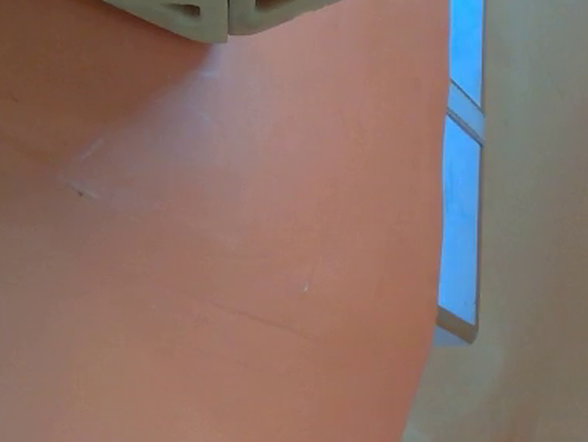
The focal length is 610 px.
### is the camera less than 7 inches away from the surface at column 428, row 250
yep

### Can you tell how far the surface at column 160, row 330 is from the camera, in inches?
around 3.1 inches

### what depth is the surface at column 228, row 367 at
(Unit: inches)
around 3.4 inches

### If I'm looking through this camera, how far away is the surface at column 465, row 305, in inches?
around 5.7 inches

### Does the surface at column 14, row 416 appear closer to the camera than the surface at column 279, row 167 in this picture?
yep

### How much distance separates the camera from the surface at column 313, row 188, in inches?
around 4.2 inches

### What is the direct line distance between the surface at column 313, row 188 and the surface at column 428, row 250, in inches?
around 1.4 inches

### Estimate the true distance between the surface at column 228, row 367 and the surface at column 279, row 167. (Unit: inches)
around 1.3 inches

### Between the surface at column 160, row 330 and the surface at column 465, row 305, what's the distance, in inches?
around 3.4 inches

